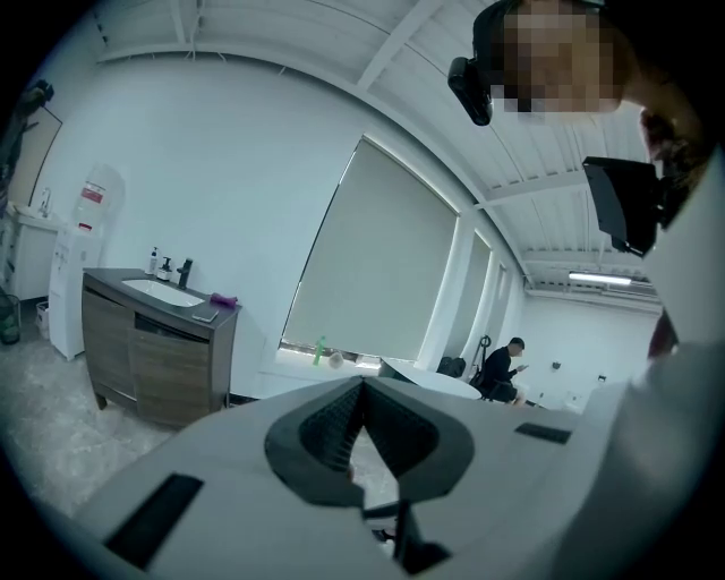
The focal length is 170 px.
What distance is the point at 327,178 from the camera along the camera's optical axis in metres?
1.181

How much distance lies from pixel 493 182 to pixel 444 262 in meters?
1.286

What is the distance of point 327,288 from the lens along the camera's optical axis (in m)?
1.423

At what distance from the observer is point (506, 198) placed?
5.242 ft

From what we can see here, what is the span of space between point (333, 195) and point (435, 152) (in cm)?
122.2

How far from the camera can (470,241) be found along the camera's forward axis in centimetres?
206.0

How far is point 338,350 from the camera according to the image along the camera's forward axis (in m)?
1.539

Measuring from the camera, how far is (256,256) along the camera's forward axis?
1029mm

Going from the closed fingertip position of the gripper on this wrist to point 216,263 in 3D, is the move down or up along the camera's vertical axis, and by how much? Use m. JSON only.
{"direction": "up", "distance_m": 0.246}

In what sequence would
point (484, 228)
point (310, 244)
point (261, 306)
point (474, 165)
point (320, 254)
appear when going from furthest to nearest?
point (484, 228) → point (474, 165) → point (320, 254) → point (310, 244) → point (261, 306)

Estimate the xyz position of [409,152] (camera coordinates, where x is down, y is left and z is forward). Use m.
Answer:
(-1.464, -0.492, 1.452)

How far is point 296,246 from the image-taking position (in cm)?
114.4

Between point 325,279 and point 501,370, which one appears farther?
point 501,370

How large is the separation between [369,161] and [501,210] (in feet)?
6.937

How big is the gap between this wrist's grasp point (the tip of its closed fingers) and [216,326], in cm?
76.5

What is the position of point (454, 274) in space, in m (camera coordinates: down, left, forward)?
(-0.226, -1.155, 1.975)

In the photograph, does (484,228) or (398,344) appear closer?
(398,344)

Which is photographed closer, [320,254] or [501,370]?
[320,254]

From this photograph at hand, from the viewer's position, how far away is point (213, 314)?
2.162ft

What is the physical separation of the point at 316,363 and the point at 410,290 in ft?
3.939

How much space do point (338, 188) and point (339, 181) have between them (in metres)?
0.125

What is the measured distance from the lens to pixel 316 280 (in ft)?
4.508

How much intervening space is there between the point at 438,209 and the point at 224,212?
220.2 centimetres

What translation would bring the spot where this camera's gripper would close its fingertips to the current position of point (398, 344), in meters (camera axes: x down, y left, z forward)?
(0.531, -0.394, 1.734)

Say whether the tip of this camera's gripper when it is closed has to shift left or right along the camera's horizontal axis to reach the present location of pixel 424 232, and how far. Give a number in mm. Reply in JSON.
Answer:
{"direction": "right", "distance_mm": 703}

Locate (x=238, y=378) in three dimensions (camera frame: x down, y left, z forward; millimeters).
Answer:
(623, 892, 1001)

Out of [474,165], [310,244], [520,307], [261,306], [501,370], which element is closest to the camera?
[261,306]
